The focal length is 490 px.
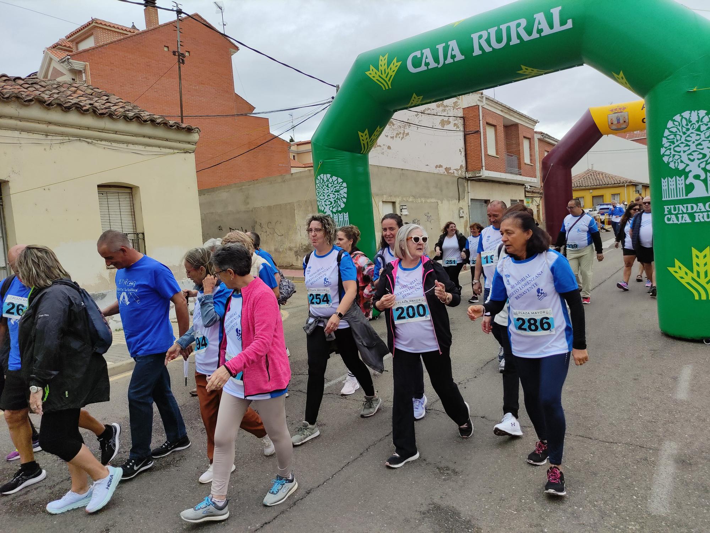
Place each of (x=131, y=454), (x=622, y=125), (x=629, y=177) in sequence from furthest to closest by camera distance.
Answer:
(x=629, y=177), (x=622, y=125), (x=131, y=454)

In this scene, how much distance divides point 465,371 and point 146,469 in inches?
136

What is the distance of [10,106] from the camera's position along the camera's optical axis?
8.68 m

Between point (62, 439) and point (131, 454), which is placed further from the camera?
point (131, 454)

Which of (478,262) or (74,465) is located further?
(478,262)

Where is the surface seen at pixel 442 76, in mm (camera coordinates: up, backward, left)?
(2893, -7520, -1334)

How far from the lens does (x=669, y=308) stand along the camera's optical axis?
6203mm

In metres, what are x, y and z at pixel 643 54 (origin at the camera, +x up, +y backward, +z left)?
(2.53, -5.90, -3.46)

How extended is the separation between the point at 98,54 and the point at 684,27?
22093 mm

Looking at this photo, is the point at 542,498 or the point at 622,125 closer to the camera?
the point at 542,498

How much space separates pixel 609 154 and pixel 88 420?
61.8 metres

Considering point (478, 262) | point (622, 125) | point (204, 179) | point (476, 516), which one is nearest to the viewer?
point (476, 516)

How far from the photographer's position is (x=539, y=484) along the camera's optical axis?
3152mm

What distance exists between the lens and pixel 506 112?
2662 centimetres

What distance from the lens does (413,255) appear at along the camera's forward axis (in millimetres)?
3611

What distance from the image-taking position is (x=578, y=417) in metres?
4.11

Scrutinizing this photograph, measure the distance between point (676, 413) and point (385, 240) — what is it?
3053 millimetres

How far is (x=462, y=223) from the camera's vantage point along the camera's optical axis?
23.3 m

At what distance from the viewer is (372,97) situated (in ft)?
27.6

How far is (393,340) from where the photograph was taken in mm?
3686

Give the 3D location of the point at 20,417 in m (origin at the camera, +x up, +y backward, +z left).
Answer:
(-1.09, -3.56, 2.42)

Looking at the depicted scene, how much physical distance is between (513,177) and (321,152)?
20395 mm

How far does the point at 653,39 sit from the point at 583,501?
5.43 m
